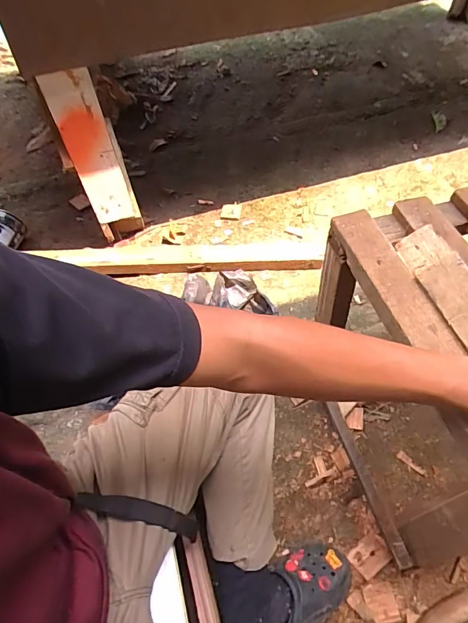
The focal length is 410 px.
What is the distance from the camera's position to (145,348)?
0.919 feet

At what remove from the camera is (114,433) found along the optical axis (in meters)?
0.571

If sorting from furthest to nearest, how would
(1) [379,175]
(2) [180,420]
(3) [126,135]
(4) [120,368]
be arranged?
(3) [126,135] → (1) [379,175] → (2) [180,420] → (4) [120,368]

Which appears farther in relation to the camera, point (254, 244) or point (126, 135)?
point (126, 135)

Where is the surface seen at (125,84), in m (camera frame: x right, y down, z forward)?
(-0.444, -0.932, 1.670)

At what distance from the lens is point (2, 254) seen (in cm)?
24.0

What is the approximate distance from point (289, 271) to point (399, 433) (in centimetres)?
49.8

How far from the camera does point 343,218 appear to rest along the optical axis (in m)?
0.622

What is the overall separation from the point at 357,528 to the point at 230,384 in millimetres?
591

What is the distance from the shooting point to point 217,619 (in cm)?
61.9

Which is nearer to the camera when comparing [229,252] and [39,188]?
[229,252]

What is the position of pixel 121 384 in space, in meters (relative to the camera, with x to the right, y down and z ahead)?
(-0.081, 0.052, 0.291)

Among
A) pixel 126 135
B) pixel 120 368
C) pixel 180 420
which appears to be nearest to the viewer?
pixel 120 368

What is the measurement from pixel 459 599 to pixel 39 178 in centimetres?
162.7

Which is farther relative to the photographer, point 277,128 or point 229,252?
point 277,128

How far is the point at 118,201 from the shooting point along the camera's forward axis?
1.104 metres

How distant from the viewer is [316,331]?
36.7 cm

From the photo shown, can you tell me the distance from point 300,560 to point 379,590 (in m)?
0.151

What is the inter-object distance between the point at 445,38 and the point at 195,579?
2351 millimetres

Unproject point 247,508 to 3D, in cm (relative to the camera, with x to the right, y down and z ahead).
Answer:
(2.1, 30.0, 62.1)

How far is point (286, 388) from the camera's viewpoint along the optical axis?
0.369 m

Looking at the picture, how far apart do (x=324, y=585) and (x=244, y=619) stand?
0.146 meters

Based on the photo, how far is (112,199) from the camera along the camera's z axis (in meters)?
1.090
